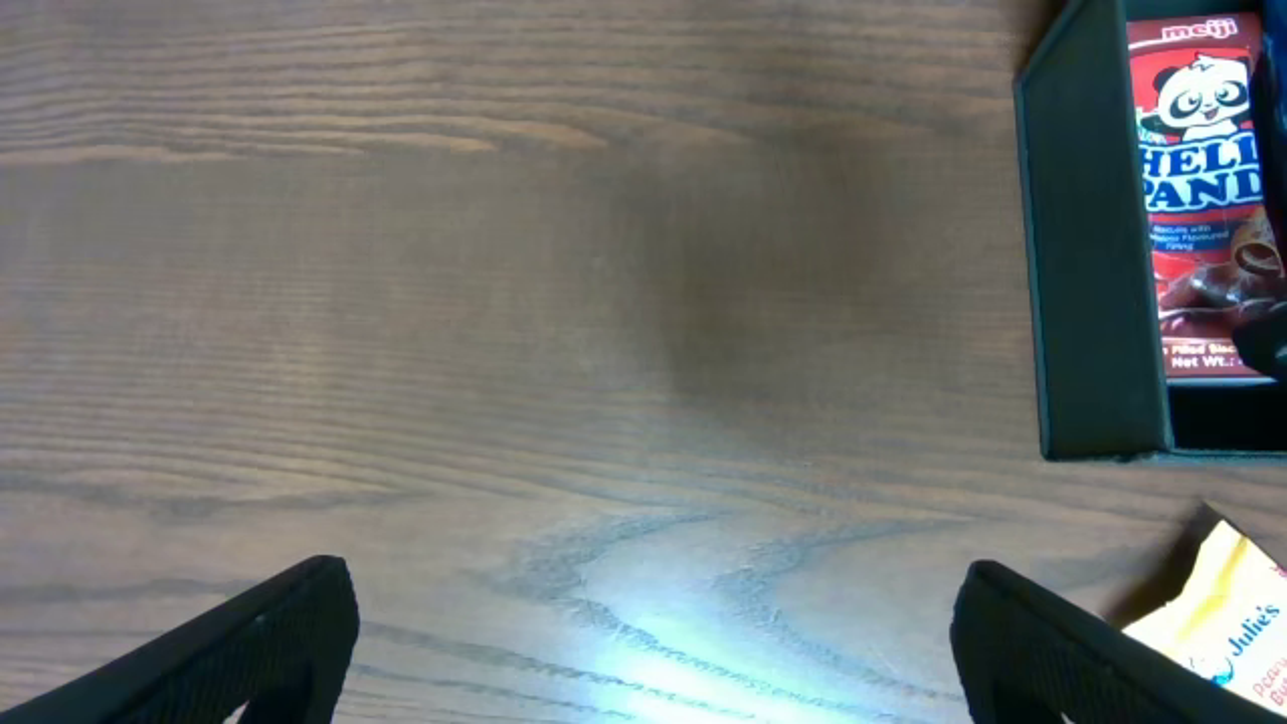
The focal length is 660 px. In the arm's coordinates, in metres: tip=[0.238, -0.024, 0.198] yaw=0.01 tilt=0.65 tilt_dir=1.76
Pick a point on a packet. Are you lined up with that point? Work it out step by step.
Packet: pixel (1217, 630)
Where the gripper would land if it went straight down: (704, 520)
Offset right in the image ≈ 0.197 m
Offset up in the image ≈ -0.037 m
Image right, in the arm's axes = (cos(yaw), sin(yaw)) = (cos(0.01), sin(0.01)) = (1.000, 0.010)
Image up, in the arm's axes = (-sin(yaw), cos(yaw)) = (-0.010, 1.000)
Move = offset right × image right + offset up × image up = 0.197 × (1.000, 0.010) + (-0.037) × (-0.010, 1.000) = (0.197, -0.035) m
New position = tip + move = (0.238, -0.024) + (0.197, -0.035) = (0.435, -0.059) m
Distance to move = √(0.197² + (-0.035)²) = 0.200 m
Lined up (within 0.02 m)? 0.200 ≥ 0.02, so no
